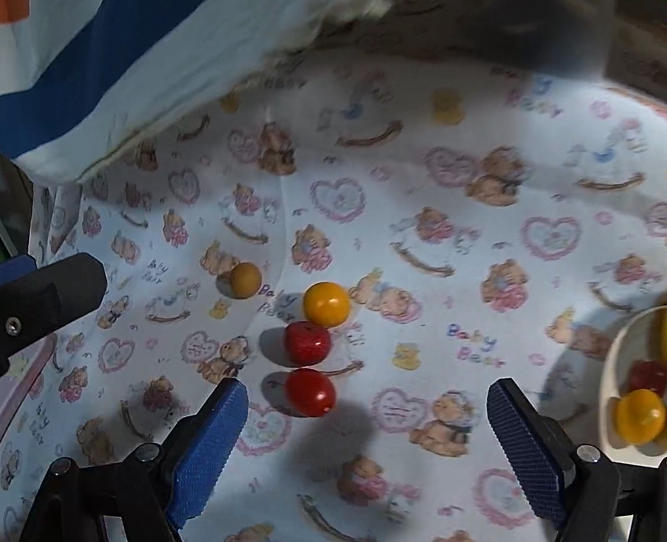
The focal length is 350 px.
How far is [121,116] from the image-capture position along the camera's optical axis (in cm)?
15.2

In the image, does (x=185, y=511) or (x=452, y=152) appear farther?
(x=452, y=152)

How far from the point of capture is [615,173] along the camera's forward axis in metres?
0.126

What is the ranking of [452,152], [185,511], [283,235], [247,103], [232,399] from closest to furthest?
[185,511], [232,399], [452,152], [247,103], [283,235]

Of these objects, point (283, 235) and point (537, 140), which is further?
point (283, 235)

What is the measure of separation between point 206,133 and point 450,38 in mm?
188

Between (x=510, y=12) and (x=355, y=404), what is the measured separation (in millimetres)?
222

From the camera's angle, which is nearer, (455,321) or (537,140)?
(537,140)

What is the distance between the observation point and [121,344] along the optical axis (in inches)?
8.66

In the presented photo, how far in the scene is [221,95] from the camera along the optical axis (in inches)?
4.94

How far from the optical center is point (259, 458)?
0.496ft

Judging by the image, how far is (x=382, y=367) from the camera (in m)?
0.185

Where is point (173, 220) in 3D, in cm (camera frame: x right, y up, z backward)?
(-14.1, 4.5, -27.6)

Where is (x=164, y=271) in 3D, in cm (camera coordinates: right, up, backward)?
(-15.0, 0.1, -27.9)

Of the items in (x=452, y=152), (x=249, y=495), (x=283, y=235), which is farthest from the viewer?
(x=283, y=235)

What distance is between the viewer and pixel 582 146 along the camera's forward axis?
0.128m

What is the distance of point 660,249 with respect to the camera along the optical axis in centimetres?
13.6

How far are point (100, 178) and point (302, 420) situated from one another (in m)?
0.308

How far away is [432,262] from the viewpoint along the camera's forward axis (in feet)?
0.697

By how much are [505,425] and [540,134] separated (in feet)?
0.436

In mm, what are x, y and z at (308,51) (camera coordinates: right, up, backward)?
(-18, 134, -179)

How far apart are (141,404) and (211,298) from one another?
9.5 cm

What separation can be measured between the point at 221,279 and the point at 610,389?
0.895 ft
